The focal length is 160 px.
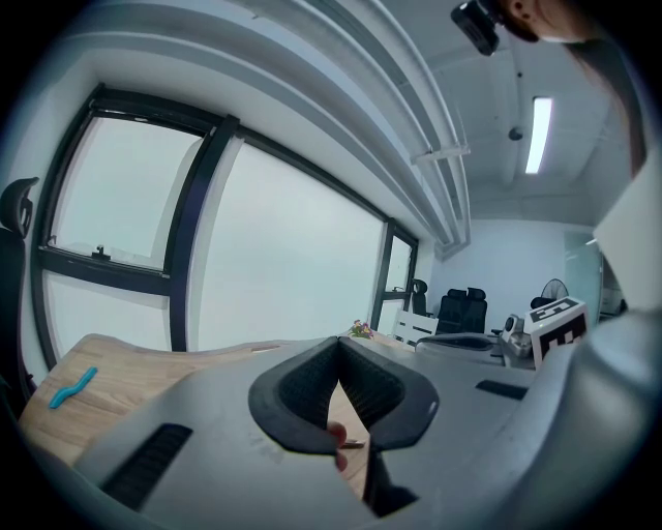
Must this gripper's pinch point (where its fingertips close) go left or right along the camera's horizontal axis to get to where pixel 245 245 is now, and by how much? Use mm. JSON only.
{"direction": "left", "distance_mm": 493}

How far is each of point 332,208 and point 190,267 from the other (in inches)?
39.33

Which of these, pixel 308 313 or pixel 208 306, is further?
pixel 308 313

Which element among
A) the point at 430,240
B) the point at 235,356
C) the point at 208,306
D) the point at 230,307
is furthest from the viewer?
the point at 430,240

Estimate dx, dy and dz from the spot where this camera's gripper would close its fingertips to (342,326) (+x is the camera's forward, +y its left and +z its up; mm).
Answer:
(1284, -93, -540)

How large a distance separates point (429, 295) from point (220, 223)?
3192mm

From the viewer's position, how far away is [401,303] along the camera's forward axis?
220.0cm

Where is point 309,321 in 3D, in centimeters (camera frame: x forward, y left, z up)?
(114.4, 17.1, -44.7)

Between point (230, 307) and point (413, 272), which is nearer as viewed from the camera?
point (230, 307)

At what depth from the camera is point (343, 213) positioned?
126.3 cm

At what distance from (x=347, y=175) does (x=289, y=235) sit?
0.602m

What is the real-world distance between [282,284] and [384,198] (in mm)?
1071

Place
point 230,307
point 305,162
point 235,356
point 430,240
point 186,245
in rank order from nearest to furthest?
point 235,356 → point 186,245 → point 230,307 → point 305,162 → point 430,240

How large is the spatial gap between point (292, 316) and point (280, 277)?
0.294 m

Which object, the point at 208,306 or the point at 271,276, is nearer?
the point at 208,306

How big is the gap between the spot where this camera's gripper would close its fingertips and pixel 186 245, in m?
0.783

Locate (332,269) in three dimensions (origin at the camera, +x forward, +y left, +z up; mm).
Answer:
(1240, -3, -52)

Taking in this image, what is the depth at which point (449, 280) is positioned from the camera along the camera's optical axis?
8.194ft

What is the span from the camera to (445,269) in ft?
8.493

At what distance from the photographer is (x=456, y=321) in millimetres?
1877

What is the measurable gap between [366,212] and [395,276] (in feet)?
3.109

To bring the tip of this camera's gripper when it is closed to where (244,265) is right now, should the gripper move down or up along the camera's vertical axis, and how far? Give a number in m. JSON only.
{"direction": "up", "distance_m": 0.040}

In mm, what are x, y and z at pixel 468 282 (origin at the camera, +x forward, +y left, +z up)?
(2256, -2421, -338)

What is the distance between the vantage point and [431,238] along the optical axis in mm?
2002

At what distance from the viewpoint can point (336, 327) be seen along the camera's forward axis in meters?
1.345

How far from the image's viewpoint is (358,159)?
84.6cm

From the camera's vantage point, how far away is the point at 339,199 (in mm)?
1219
